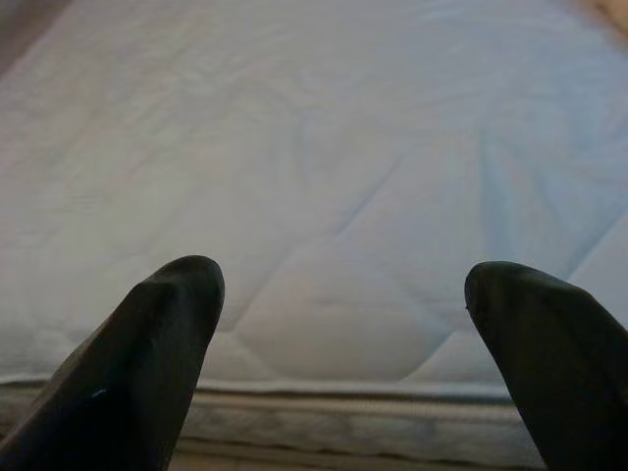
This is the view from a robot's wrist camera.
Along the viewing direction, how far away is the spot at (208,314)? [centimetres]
9.5 cm
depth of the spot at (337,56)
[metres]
0.367 m
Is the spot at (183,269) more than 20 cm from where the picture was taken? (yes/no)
no
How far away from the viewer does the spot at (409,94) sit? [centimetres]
29.4 cm
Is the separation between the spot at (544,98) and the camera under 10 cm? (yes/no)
no
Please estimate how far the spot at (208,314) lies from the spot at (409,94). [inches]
9.9 in
